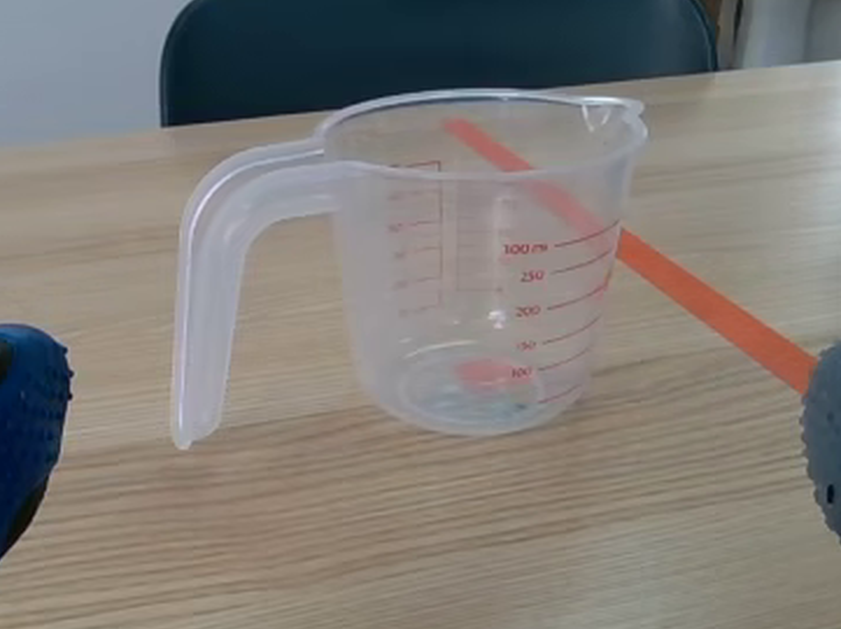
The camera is 15.8 centimetres above the tabletop.
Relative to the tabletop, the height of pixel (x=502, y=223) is 7.5 centimetres.
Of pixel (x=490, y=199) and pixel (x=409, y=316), pixel (x=409, y=316) is lower.
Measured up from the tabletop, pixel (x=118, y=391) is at 0.0 centimetres.
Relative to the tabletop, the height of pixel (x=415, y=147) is 7.2 centimetres.
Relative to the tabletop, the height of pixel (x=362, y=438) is 0.0 centimetres.
